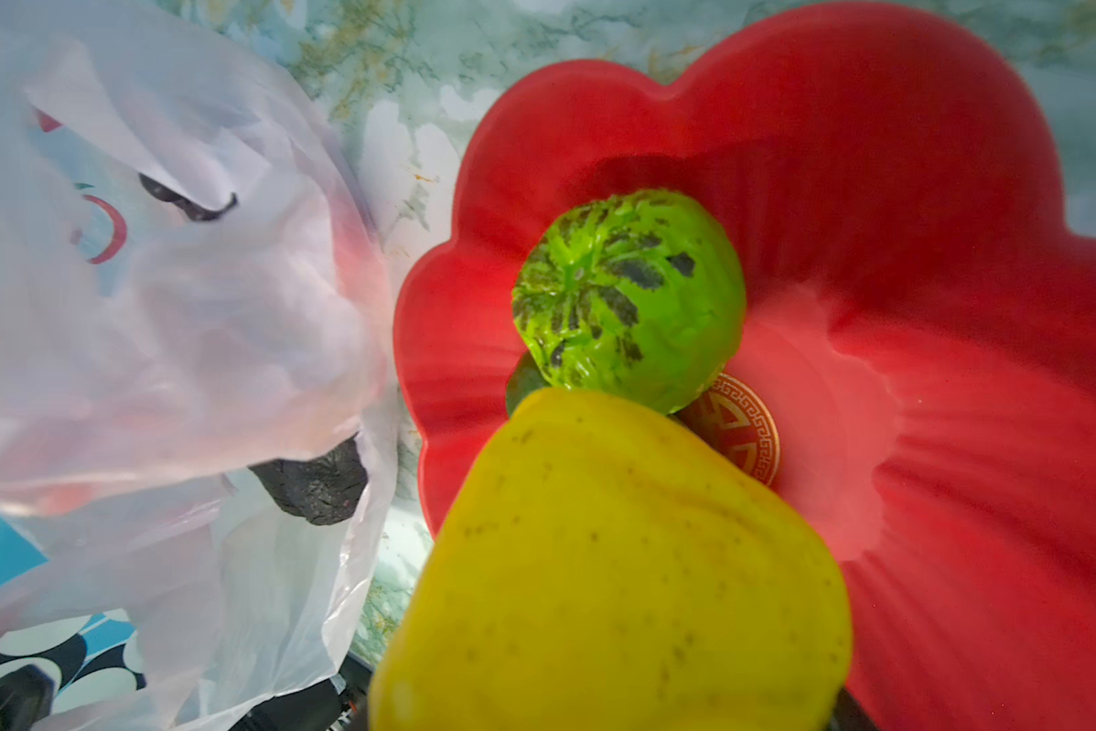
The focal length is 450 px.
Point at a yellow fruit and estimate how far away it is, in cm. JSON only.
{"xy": [668, 613], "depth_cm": 6.1}
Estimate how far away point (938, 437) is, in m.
0.140
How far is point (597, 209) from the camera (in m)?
0.133
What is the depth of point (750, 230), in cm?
14.7
